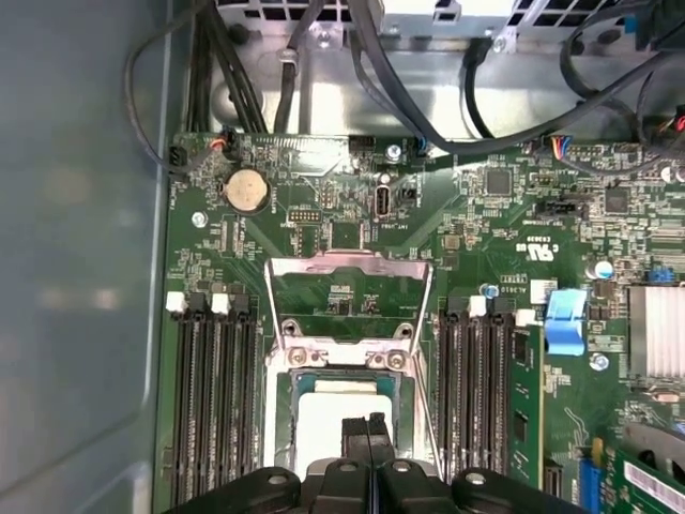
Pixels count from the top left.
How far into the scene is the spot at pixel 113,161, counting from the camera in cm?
16.6
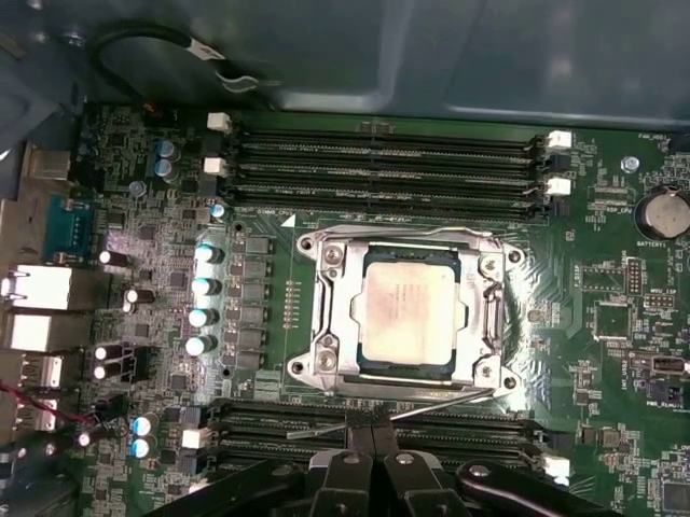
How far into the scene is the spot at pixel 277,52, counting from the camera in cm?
16.2
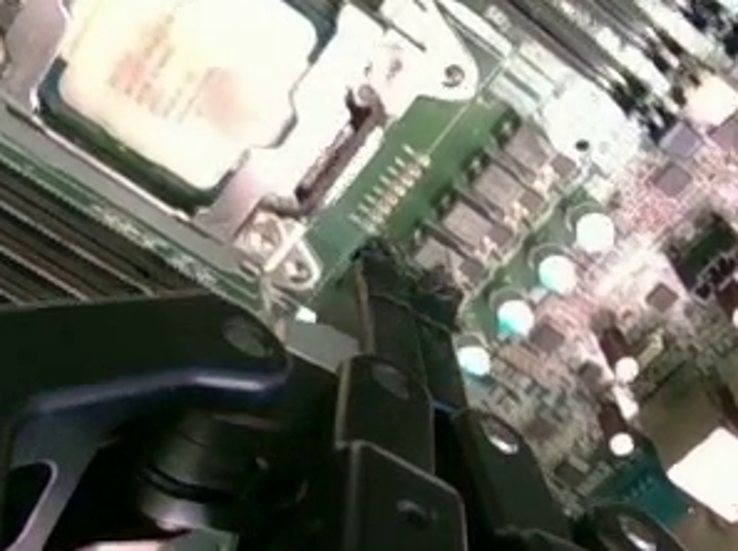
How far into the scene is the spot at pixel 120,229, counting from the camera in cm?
22.5
